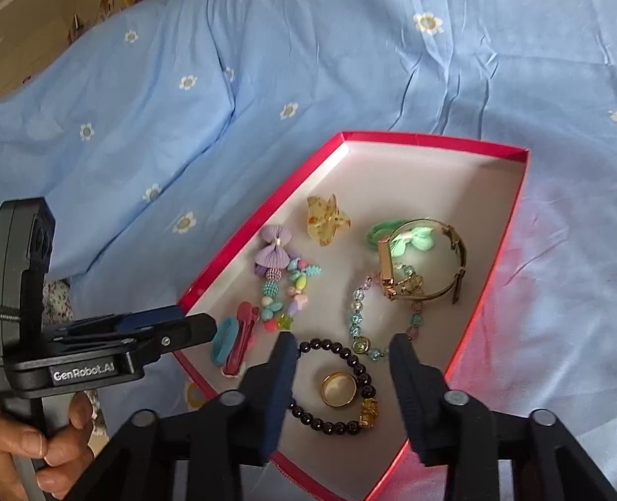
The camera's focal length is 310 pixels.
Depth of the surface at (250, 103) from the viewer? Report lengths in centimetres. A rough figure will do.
Maybe 70 centimetres.
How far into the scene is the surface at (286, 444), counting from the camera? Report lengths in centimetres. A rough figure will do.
Close to 16 centimetres.
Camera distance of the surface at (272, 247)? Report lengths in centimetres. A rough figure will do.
Roughly 26 centimetres.
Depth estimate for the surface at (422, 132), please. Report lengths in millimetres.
About 363 millimetres.
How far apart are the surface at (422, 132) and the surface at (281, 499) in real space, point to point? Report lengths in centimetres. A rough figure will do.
Close to 41 centimetres.
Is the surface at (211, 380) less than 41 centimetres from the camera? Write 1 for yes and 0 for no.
1
